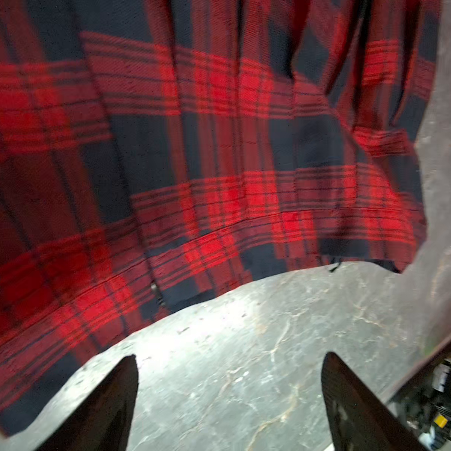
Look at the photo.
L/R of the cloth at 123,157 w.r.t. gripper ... Left.
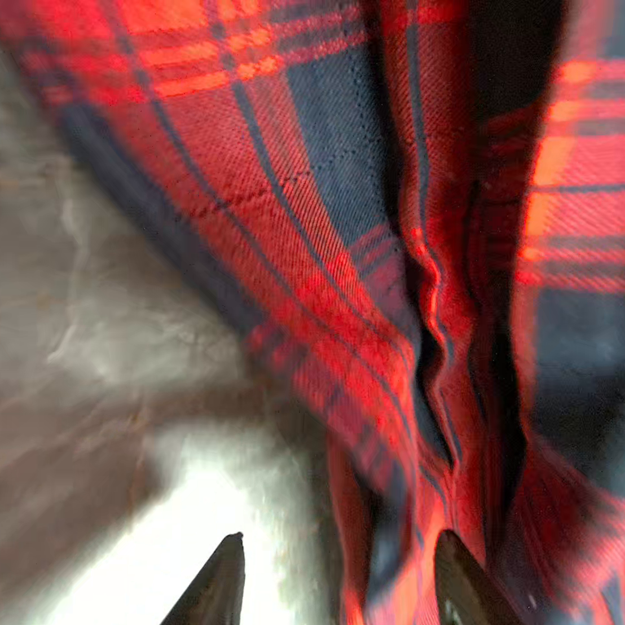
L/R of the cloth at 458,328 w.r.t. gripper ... Right.
